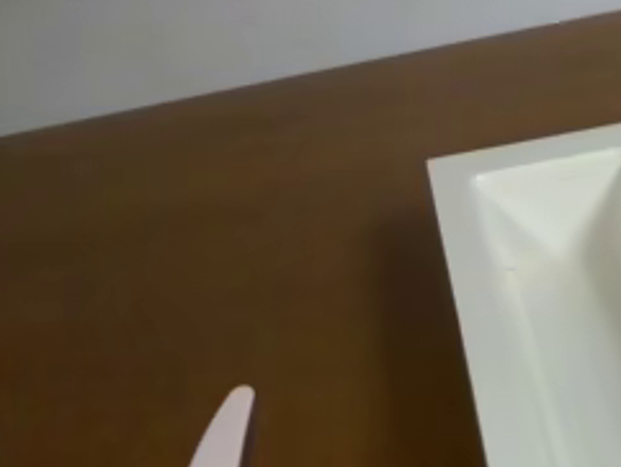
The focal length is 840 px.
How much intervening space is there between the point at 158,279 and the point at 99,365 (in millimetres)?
60

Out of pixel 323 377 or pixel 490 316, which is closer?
pixel 490 316

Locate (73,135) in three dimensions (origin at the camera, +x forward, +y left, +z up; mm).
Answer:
(630, 172, 73)

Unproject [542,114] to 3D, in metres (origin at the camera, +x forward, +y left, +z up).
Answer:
(0.493, -0.141, 0.072)

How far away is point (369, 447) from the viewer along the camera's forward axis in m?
0.323

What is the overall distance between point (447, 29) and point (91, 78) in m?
0.266

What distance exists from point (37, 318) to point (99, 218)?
89 millimetres

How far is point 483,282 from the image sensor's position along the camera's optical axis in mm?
311

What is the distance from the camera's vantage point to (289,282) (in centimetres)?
42.0

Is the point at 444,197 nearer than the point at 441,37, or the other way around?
the point at 444,197

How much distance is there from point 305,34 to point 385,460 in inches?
14.66

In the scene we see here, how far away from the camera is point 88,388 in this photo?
0.393 meters

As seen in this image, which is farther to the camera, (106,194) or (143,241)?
(106,194)

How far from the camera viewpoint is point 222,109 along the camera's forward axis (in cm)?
60.4

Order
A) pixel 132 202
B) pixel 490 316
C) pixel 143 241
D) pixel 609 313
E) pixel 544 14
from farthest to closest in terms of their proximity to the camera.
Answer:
pixel 544 14, pixel 132 202, pixel 143 241, pixel 609 313, pixel 490 316

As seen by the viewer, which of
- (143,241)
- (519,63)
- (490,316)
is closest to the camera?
(490,316)

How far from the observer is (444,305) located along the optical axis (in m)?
0.377

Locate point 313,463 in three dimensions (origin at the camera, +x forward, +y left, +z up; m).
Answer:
(0.325, -0.002, -0.086)

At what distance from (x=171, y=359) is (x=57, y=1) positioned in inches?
12.76

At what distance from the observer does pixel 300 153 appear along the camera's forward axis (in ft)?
1.724

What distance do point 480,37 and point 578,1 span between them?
7.6 centimetres

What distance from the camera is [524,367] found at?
273 mm

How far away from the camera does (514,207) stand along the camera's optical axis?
372 mm
